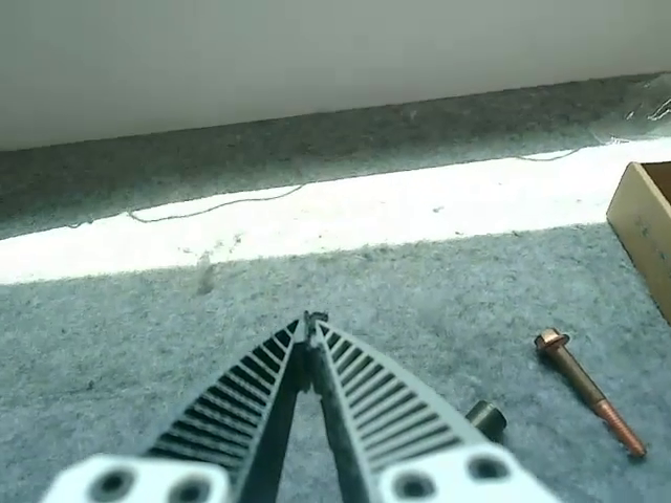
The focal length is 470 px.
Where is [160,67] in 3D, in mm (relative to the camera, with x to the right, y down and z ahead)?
(-166, -175, 452)

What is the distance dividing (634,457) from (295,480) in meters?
0.172

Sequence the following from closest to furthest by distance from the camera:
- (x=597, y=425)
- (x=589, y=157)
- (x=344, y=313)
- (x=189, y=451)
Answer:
(x=189, y=451) → (x=597, y=425) → (x=344, y=313) → (x=589, y=157)

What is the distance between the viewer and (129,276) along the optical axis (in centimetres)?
35.3

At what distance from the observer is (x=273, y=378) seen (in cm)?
10.8

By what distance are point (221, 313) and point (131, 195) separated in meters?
0.172

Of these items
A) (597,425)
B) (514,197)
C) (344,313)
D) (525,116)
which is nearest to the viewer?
(597,425)

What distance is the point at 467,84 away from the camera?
1.634 feet

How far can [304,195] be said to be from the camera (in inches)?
15.92

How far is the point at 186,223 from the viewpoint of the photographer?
389 mm

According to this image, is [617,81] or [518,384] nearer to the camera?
[518,384]

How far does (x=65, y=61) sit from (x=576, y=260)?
0.468m

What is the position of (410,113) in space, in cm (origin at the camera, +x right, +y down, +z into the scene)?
(7.7, -14.2, 48.7)

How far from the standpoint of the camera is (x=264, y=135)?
0.476 meters

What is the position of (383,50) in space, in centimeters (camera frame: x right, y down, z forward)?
(4.7, -19.6, 46.4)

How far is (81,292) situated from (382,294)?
21.8 centimetres

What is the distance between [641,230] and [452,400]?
175 millimetres

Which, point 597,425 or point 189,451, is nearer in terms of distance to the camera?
point 189,451

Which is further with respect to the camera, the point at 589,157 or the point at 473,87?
the point at 473,87

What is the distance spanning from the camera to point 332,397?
106 mm

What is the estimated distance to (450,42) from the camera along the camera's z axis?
18.32 inches

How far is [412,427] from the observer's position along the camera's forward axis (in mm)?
90

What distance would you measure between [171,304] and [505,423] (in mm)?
226
